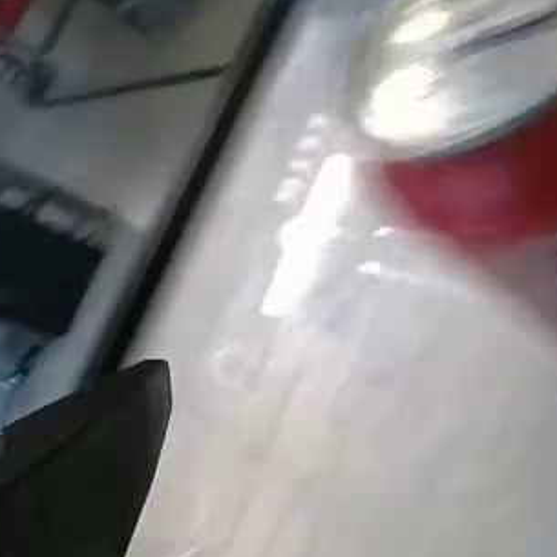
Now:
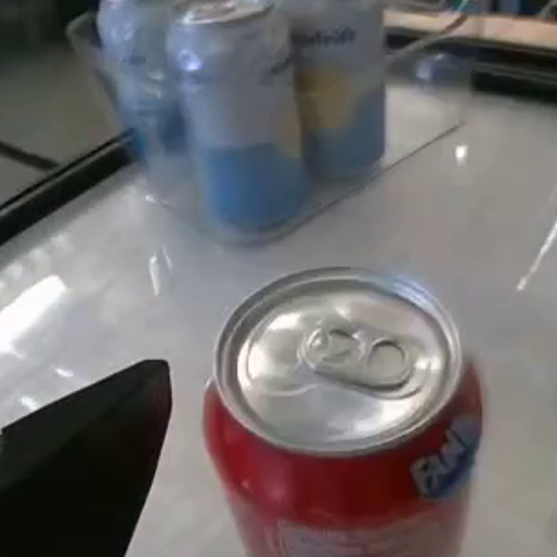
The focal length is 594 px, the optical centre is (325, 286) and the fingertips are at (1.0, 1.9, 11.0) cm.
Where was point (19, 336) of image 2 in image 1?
[340, 215]
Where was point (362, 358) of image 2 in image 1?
out of view
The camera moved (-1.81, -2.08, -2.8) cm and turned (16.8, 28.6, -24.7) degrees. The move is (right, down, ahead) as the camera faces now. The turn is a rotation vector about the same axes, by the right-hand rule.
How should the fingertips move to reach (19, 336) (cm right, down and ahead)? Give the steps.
In image 1: (340, 215)
Lens distortion: small
With the camera's turn undone = (340, 215) rotated by (-16.8, -28.6, 24.7) degrees = (20, 335)
Shift in x = 20 - 19 = 1 px, too small to triangulate
Depth by eye ≈ 31.3 cm
Right of the camera ≈ -16.3 cm
Down from the camera ≈ 2.7 cm
From the fingertips = (right, down, depth) - fingertips = (-16.3, 2.7, 31.3) - (1.0, 1.9, 11.0) = (-17.3, 0.8, 20.3) cm
If I closed now, would that point be between the fingertips? no
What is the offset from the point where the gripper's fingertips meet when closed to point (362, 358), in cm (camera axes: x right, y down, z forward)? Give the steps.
In image 1: out of view, so can't triangulate
Depth by eye ≈ 11.2 cm
Right of the camera = (x - centre x) × depth / focal length = (362 - 325) × 11.2 / 594 = 0.7 cm
Down from the camera = (y - centre y) × depth / focal length = (358 - 286) × 11.2 / 594 = 1.4 cm
From the fingertips = (right, down, depth) - fingertips = (0.7, 1.4, 11.2) - (1.0, 1.9, 11.0) = (-0.3, -0.5, 0.2) cm
If I closed now, would that point be between the fingertips? yes
